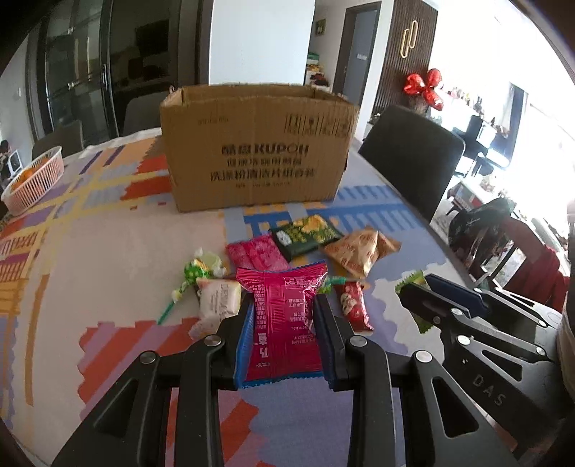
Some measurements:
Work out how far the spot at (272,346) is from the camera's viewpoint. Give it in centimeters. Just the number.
10.2
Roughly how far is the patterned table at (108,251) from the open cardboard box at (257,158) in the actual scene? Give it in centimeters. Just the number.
22.4
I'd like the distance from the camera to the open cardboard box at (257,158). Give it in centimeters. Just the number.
24.0
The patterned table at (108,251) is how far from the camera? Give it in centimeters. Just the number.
21.7
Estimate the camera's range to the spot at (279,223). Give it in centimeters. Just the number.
27.9
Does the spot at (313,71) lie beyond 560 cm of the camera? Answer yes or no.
no
